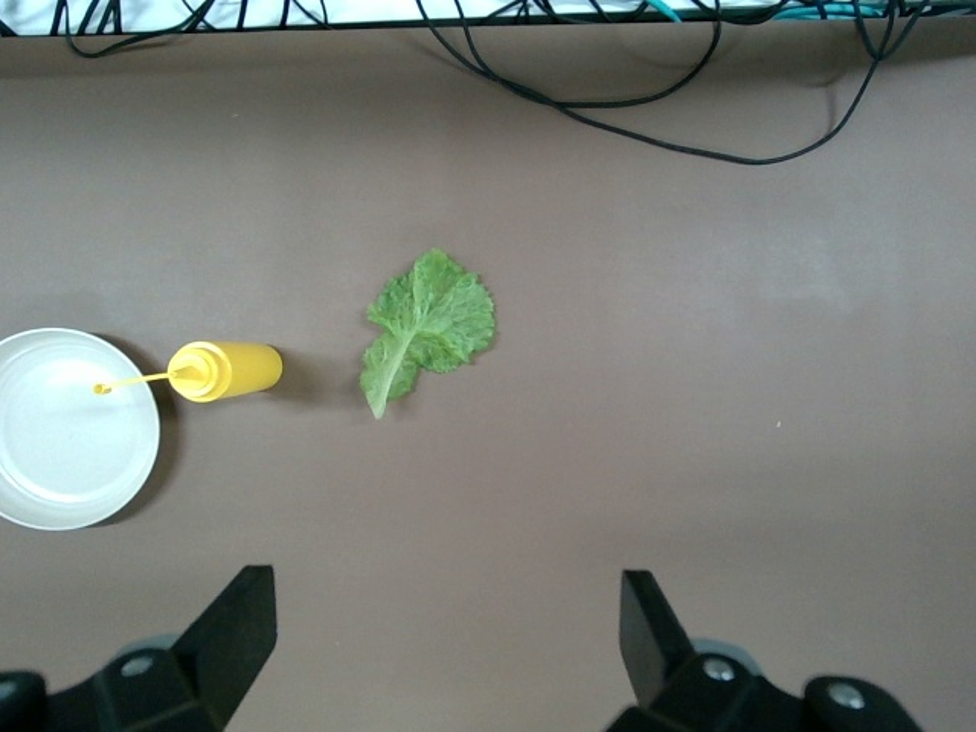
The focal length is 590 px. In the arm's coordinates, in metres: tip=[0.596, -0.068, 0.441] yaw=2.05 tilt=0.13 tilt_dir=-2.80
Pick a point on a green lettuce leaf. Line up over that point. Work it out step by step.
Green lettuce leaf: pixel (435, 311)
Spot straight below the gripper: (470, 431)
Gap right in the picture: about -0.033 m
Gap up in the picture: about 0.121 m
Picture right, in the arm's axes = (cos(yaw), sin(yaw)) = (cos(2.05), sin(2.05)) = (-0.461, 0.887)
Picture up, in the arm's axes = (-sin(yaw), cos(yaw)) = (-0.887, -0.461)
Move = gap right * picture right + gap up * picture up = -0.033 * (-0.461, 0.887) + 0.121 * (-0.887, -0.461) = (-0.092, -0.085) m
Goal = tip + move = (0.596, -0.068) + (-0.092, -0.085) = (0.504, -0.153) m
Length of the move = sqrt((-0.092)^2 + (-0.085)^2) = 0.125 m
Lined up before moving (within 0.02 m)? 0.125 >= 0.02, so no
